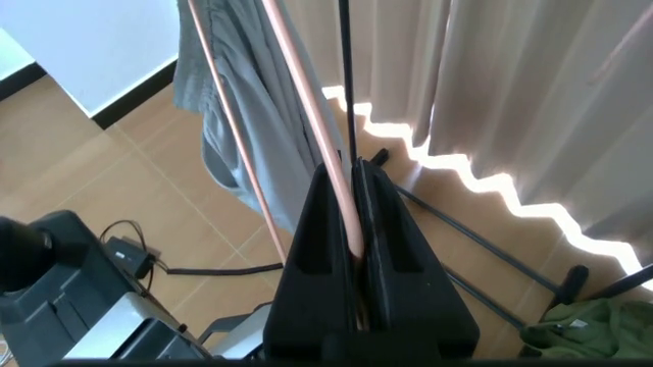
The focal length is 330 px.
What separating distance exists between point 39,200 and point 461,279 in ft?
6.026

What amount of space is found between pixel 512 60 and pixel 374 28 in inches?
16.23

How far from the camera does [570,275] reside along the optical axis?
0.972m

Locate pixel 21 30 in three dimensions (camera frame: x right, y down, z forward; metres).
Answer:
(-1.301, -0.663, 1.416)

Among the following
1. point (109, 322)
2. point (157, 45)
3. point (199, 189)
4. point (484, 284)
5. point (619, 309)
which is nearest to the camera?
point (109, 322)

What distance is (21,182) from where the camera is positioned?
1.604 metres

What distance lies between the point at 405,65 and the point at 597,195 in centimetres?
71.7

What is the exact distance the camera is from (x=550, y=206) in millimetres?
1135

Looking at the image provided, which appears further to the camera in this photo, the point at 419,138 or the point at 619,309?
the point at 419,138

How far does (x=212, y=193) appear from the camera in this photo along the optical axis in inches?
54.45

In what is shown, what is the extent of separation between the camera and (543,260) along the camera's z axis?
3.435 ft

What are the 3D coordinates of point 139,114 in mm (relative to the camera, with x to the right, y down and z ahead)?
(-952, -358, 1695)

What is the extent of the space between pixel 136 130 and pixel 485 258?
1.641 metres

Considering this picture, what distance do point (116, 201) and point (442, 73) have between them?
4.581 ft

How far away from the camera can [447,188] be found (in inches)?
48.89

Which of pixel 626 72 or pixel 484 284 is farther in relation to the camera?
pixel 484 284

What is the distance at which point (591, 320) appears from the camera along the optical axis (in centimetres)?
57.2

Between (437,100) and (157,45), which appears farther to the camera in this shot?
(157,45)

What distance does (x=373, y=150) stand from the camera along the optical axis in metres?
1.393

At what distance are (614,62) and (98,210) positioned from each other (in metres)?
1.805

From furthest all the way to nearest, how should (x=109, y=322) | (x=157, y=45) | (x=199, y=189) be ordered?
1. (x=157, y=45)
2. (x=199, y=189)
3. (x=109, y=322)

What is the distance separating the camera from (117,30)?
168.1cm

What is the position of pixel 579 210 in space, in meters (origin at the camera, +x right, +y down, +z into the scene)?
(0.826, 0.085, 1.074)
